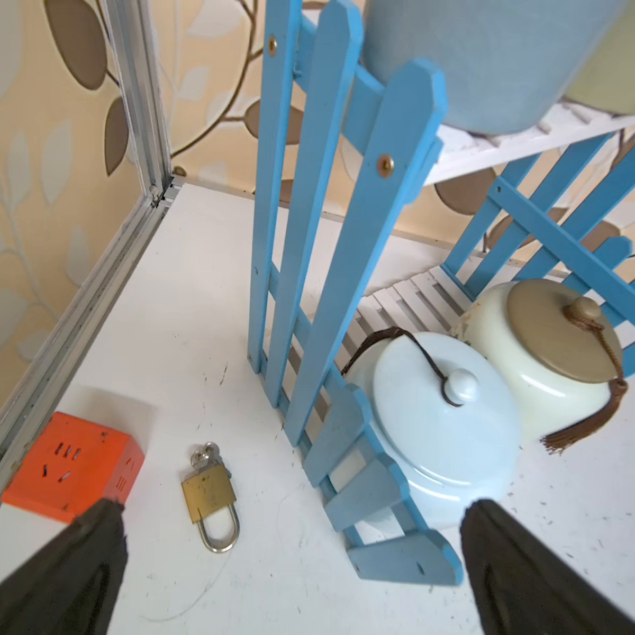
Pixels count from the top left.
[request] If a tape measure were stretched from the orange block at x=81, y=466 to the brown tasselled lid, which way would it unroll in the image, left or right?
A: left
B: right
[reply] B
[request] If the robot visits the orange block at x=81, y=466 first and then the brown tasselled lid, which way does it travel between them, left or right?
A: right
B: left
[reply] A
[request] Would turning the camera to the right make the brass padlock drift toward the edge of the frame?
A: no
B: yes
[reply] B
